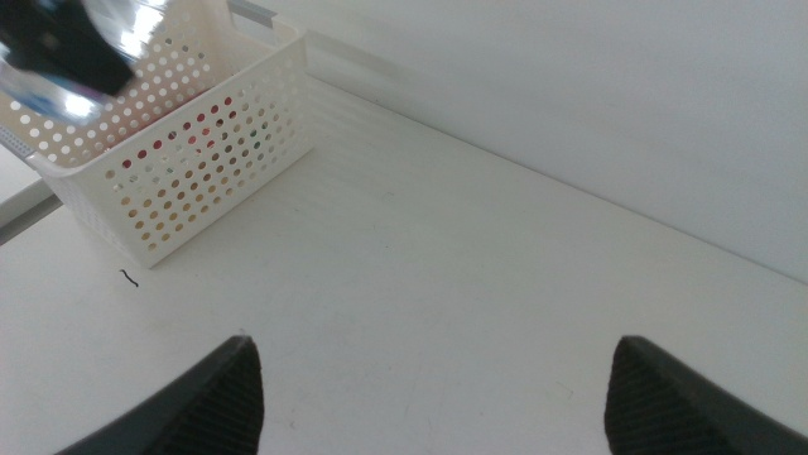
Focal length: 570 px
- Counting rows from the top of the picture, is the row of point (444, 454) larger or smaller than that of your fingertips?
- The row number is larger for point (444, 454).
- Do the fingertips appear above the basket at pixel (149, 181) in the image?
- No.
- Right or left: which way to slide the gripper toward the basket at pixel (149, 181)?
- The basket at pixel (149, 181)? left.
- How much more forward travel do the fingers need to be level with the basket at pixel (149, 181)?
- Around 0.376 m to go.
